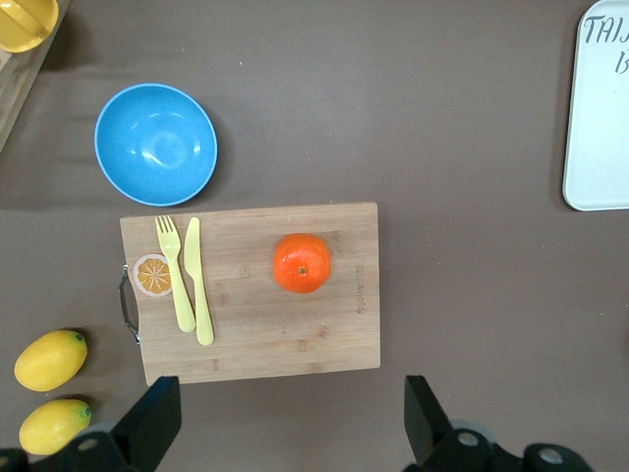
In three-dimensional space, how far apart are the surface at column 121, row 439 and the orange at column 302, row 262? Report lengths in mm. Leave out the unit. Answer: 338
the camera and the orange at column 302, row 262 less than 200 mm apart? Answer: no
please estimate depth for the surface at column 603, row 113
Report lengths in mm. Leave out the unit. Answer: 506
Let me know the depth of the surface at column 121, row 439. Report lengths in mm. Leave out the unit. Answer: 112
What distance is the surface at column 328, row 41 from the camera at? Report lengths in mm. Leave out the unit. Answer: 464
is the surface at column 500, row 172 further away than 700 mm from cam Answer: no
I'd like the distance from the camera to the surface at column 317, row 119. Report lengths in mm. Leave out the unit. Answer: 482
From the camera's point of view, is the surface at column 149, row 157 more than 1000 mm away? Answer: no
